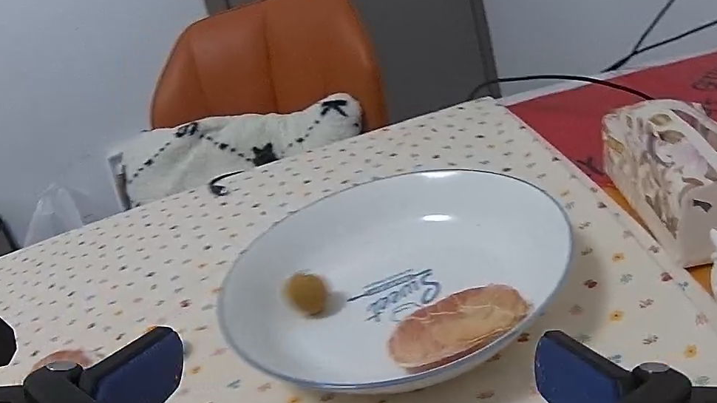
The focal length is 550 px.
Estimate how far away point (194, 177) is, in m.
0.950
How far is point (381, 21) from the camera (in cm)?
178.0
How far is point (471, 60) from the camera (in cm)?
188.4
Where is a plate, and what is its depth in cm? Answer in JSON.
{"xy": [395, 244], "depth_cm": 38.3}
